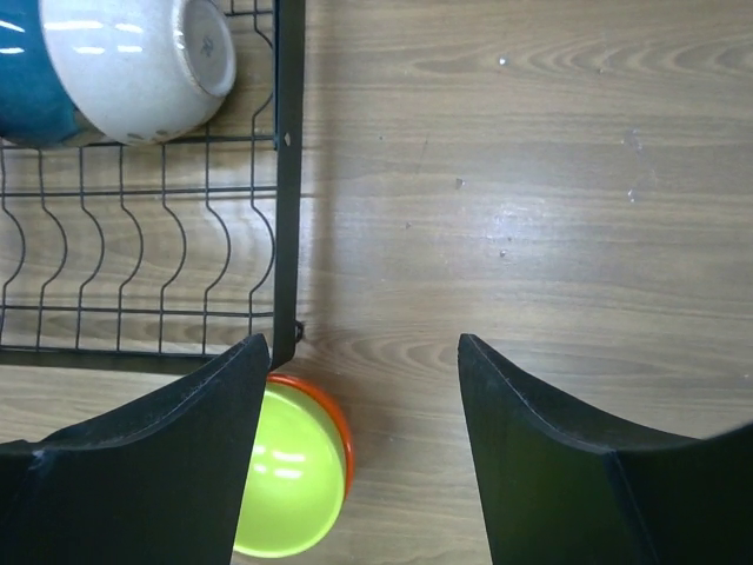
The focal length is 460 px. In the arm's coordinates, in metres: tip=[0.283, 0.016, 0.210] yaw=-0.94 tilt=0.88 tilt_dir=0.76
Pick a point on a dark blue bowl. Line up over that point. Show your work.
Dark blue bowl: pixel (40, 117)
Going straight down, the gripper lands at: (414, 311)
Offset right in the image ≈ -0.217 m
Offset up in the image ≈ 0.125 m
Image right, in the arm's axes = (cos(yaw), sin(yaw)) = (cos(-0.94), sin(-0.94)) = (0.590, -0.808)
Image up, in the arm's axes = (-sin(yaw), cos(yaw)) = (0.808, 0.590)
Move = offset right × image right + offset up × image up = -0.217 × (0.590, -0.808) + 0.125 × (0.808, 0.590) = (-0.027, 0.249) m
Goal = tip + move = (0.283, 0.016) + (-0.027, 0.249) = (0.256, 0.265) m
Length of the move = √((-0.027)² + 0.249²) = 0.250 m
Lined up before the move (within 0.02 m)? 0.250 ≥ 0.02, so no
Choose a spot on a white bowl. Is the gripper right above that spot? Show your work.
White bowl: pixel (145, 67)
Going straight down, the gripper lands at: (414, 311)
Offset right in the image ≈ -0.137 m
Offset up in the image ≈ 0.142 m
Image right, in the arm's axes = (cos(yaw), sin(yaw)) = (cos(-0.94), sin(-0.94)) = (0.590, -0.808)
Image up, in the arm's axes = (-sin(yaw), cos(yaw)) = (0.808, 0.590)
Move = offset right × image right + offset up × image up = -0.137 × (0.590, -0.808) + 0.142 × (0.808, 0.590) = (0.034, 0.194) m
Goal = tip + move = (0.283, 0.016) + (0.034, 0.194) = (0.317, 0.210) m
Length of the move = √(0.034² + 0.194²) = 0.197 m
Lined up (within 0.02 m)? 0.197 ≥ 0.02, so no
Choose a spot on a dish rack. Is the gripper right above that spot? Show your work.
Dish rack: pixel (147, 256)
Going straight down, the gripper lands at: (414, 311)
Offset right in the image ≈ -0.213 m
Offset up in the image ≈ 0.045 m
Image right, in the arm's axes = (cos(yaw), sin(yaw)) = (cos(-0.94), sin(-0.94)) = (0.590, -0.808)
Image up, in the arm's axes = (-sin(yaw), cos(yaw)) = (0.808, 0.590)
Move = offset right × image right + offset up × image up = -0.213 × (0.590, -0.808) + 0.045 × (0.808, 0.590) = (-0.089, 0.199) m
Goal = tip + move = (0.283, 0.016) + (-0.089, 0.199) = (0.194, 0.215) m
Length of the move = √((-0.089)² + 0.199²) = 0.218 m
Lined up (within 0.02 m)? 0.218 ≥ 0.02, so no
